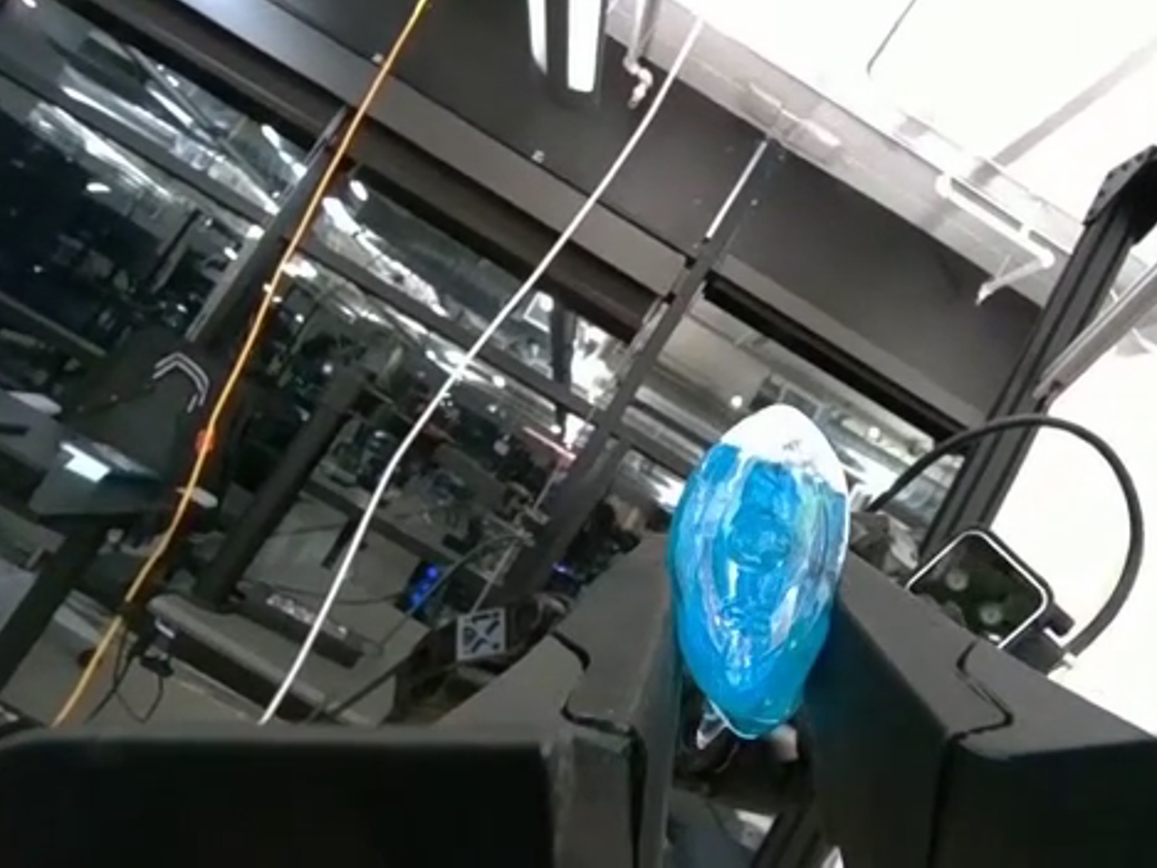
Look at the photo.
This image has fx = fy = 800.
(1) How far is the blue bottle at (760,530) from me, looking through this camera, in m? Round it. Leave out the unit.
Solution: 0.08
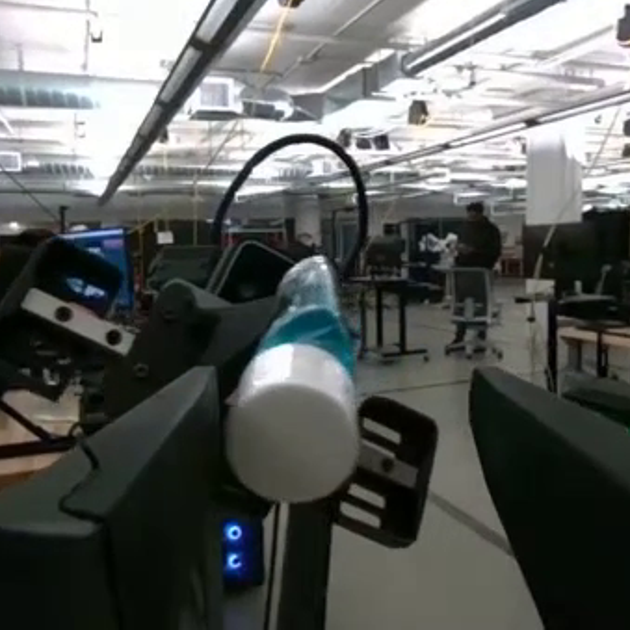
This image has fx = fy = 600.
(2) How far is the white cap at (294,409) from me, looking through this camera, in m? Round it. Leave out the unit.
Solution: 0.10
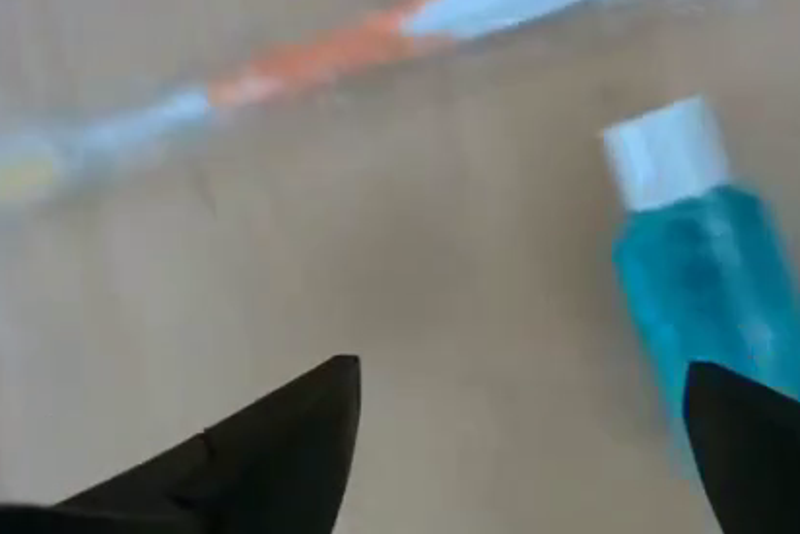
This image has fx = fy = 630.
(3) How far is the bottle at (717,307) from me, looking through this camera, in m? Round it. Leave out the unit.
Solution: 0.15
